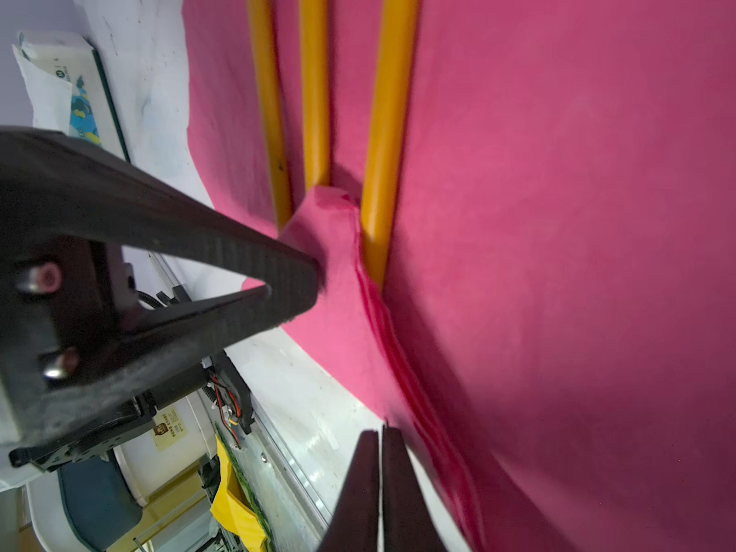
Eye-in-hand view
Can you tell how far the spot at [90, 337] is from the camera?
86 mm
Please determine how far apart the spot at [484, 489] and the spot at [54, 321] are.
111 mm
I want to know how far the spot at [484, 489] is from the camera.
81 mm
Camera-to-spot at [374, 317] range?
82 mm
What's the camera depth reading for the spot at [52, 396]?
78 mm
how about the spot at [467, 375], is it farther than 100 mm from the camera
Yes or no?
no
